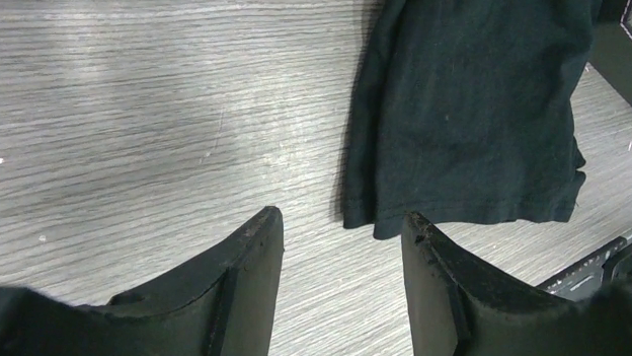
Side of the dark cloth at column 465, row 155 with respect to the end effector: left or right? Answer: Right, as far as I can tell.
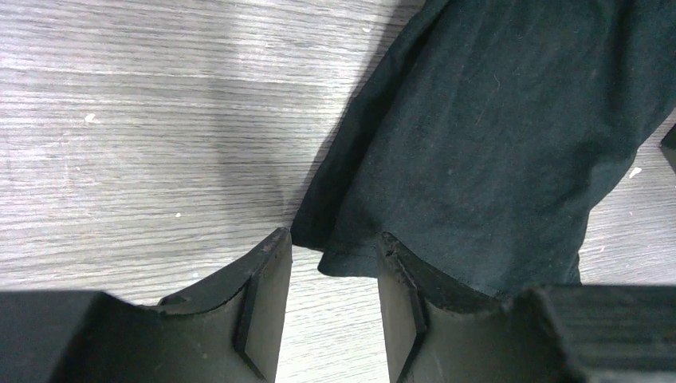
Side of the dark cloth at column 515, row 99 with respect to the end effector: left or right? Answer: Right, as far as I can tell.
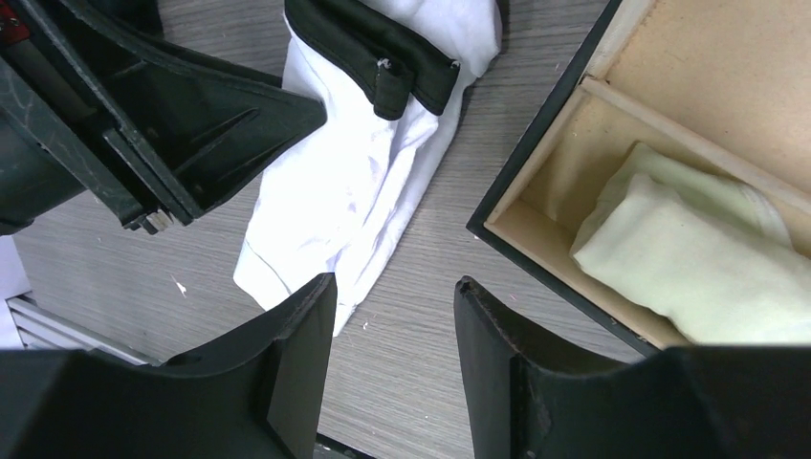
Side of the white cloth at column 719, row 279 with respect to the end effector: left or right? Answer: Right, as far as I can tell.
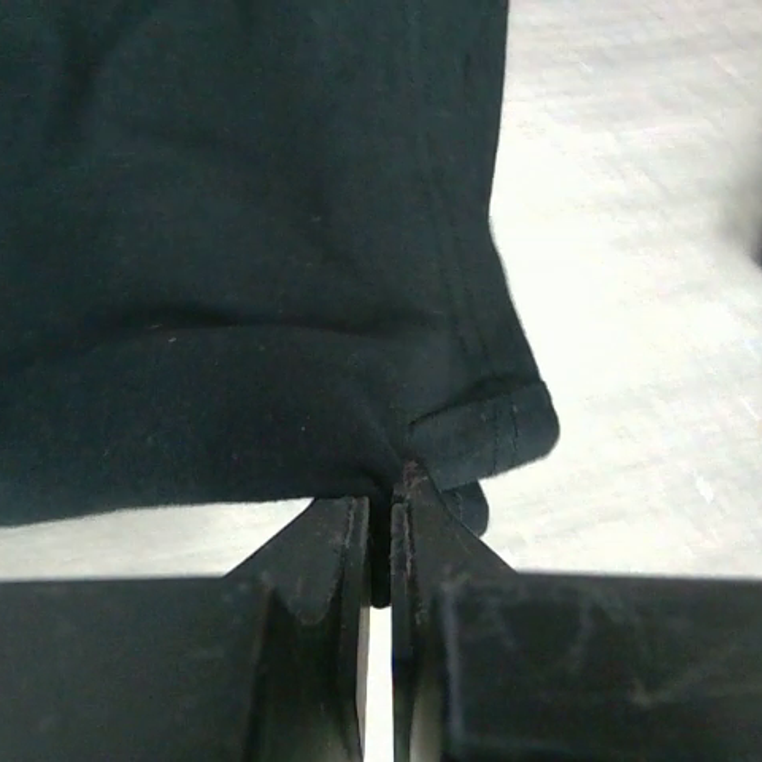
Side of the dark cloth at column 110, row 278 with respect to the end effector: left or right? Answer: Left, as far as I can tell.
